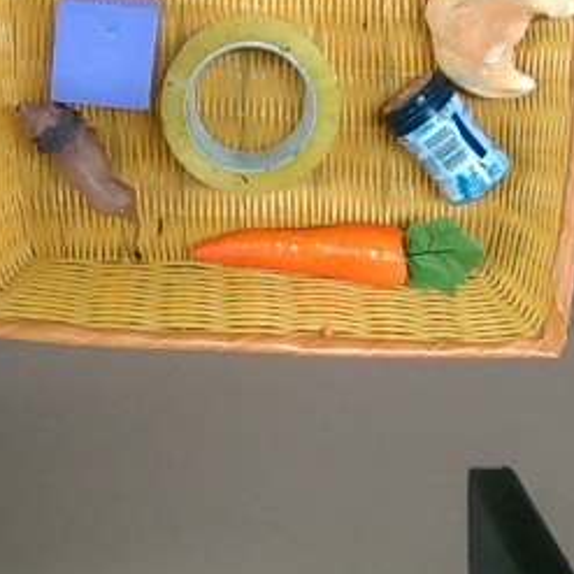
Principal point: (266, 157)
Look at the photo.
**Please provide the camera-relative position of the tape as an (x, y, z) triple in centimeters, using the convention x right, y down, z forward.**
(-1.7, 0.9, 56.5)

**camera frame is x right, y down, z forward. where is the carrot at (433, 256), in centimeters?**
(10.7, 6.4, 57.7)

